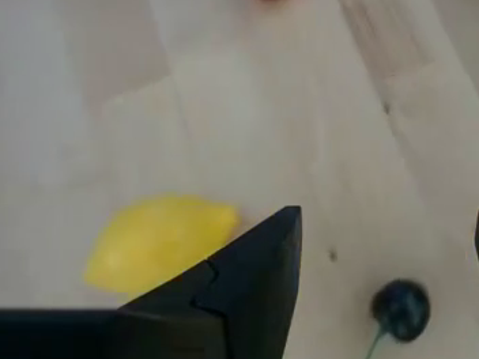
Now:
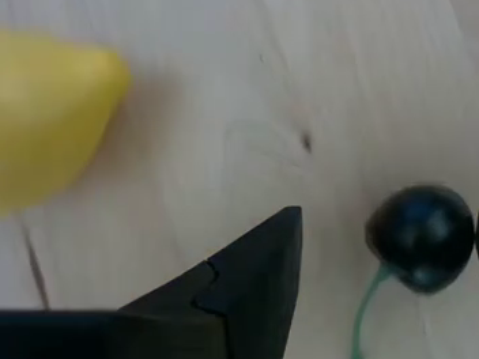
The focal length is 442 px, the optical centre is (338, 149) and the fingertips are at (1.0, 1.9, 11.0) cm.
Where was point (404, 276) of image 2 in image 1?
[392, 331]
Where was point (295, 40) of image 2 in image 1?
[326, 195]
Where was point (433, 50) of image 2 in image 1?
[401, 199]
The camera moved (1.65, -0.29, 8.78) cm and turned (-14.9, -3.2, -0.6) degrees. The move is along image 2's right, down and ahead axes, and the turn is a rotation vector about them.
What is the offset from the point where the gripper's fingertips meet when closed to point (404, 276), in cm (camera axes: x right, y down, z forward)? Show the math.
Match in image 1: (392, 331)
Lens distortion: small
With the camera's turn undone = (392, 331) rotated by (14.9, 3.2, 0.6) degrees = (412, 209)
Disparity in y = 209 - 276 = -67 px
Pixels from centre = 209 - 149 = 60 px
Depth = (focal length * move down - pixels from centre * move ahead) / disparity = (442 * (-0.29) - 60 * 8.78) / (-67) = (-128.18 - 526.8) / (-67) = -654.98 / (-67) = 9.8 cm
Right of the camera = (x - centre x) * depth / focal length = (404 - 338) * 9.8 / 442 = 1.5 cm
Down from the camera = (y - centre y) * depth / focal length = (276 - 149) * 9.8 / 442 = 2.8 cm
Offset = (right, down, depth) - fingertips = (1.5, 2.8, 9.8) - (1.0, 1.9, 11.0) = (0.5, 0.9, -1.2) cm
Between the fingers? yes
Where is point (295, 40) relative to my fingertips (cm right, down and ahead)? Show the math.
Match in image 1: (326, 195)
Lens distortion: small
With the camera's turn undone = (326, 195) rotated by (14.9, 3.2, 0.6) degrees = (351, 79)
Disparity in x = 351 - 295 = 56 px
Pixels from centre = 351 - 338 = 13 px
Depth = (focal length * move right - pixels from centre * move ahead) / disparity = (442 * 1.65 - 13 * 8.78) / 56 = (729.3 - 114.14) / 56 = 615.16 / 56 = 11.0 cm
Right of the camera = (x - centre x) * depth / focal length = (295 - 338) * 11.0 / 442 = -1.1 cm
Down from the camera = (y - centre y) * depth / focal length = (40 - 149) * 11.0 / 442 = -2.7 cm
Offset = (right, down, depth) - fingertips = (-1.1, -2.7, 11.0) - (1.0, 1.9, 11.0) = (-2.1, -4.6, 0.0) cm
Between the fingers? no
